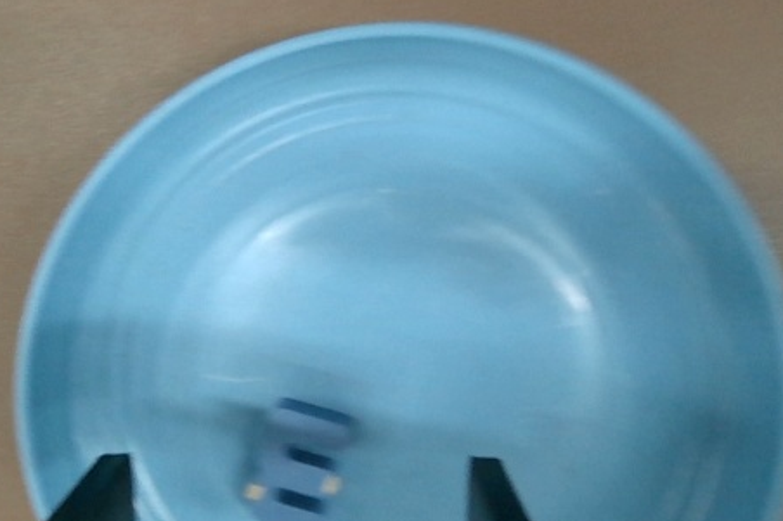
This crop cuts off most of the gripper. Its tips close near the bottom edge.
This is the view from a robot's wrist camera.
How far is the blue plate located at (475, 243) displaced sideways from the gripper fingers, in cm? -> right 4.7 cm
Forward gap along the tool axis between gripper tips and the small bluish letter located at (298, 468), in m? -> 0.029 m
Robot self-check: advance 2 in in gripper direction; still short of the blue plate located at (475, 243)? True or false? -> false
